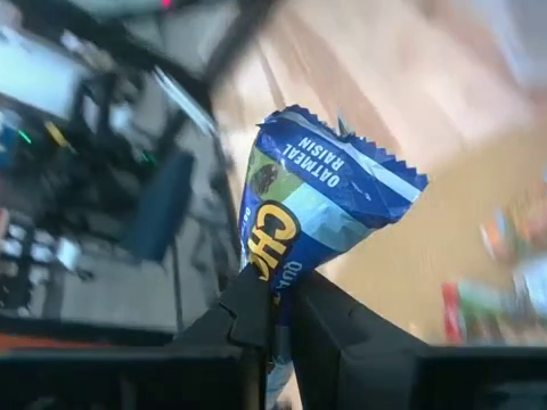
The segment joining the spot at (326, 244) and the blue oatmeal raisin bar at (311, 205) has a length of 0.4 inches.
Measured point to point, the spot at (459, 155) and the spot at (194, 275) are 79.1 inches apart.
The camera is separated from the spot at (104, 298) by 124.5 inches.
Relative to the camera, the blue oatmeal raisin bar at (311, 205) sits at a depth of 3.2 inches.
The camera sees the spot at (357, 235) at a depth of 3.3 inches.
